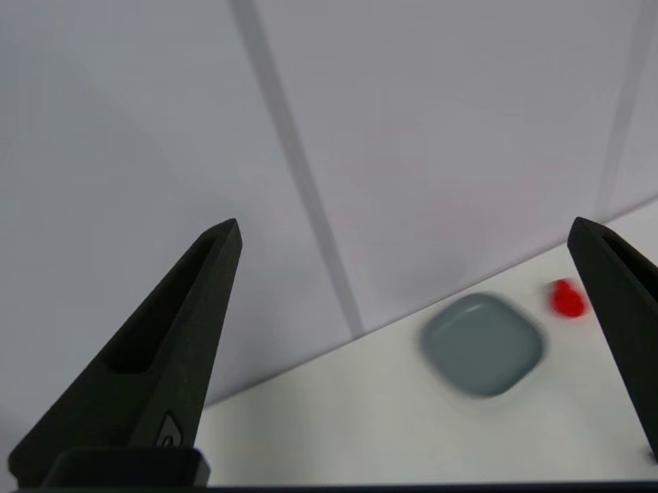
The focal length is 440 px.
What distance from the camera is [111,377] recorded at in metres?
0.075

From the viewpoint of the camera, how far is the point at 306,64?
0.359 metres

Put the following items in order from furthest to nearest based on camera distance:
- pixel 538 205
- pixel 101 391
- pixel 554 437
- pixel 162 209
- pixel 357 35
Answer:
1. pixel 538 205
2. pixel 554 437
3. pixel 162 209
4. pixel 357 35
5. pixel 101 391

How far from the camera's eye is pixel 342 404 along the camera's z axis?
0.551 meters

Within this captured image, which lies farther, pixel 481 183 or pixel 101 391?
pixel 481 183

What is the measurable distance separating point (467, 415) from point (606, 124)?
0.393 meters

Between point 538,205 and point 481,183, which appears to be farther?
point 538,205

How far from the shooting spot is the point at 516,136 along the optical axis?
47.8 centimetres

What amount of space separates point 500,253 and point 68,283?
50.9 centimetres

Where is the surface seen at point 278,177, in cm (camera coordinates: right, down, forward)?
(-4.5, -6.4, 41.9)

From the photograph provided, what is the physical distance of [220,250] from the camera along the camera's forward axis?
107 mm

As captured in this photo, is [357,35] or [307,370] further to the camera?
[307,370]

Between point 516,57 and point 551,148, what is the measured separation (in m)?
0.143

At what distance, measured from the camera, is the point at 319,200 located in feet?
1.475

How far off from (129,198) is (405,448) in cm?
38.2

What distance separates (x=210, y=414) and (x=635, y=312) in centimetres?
59.2

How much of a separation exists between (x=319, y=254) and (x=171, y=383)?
1.378 ft

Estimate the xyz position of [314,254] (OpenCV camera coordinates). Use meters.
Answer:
(-0.015, 0.009, 0.495)

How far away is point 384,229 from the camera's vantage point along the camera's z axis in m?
0.503

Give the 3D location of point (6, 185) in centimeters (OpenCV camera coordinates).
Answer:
(-23.8, -4.5, 35.5)

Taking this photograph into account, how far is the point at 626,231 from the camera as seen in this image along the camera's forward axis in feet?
2.031

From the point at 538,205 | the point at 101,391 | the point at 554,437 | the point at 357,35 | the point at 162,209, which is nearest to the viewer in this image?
the point at 101,391

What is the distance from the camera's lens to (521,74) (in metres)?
0.426
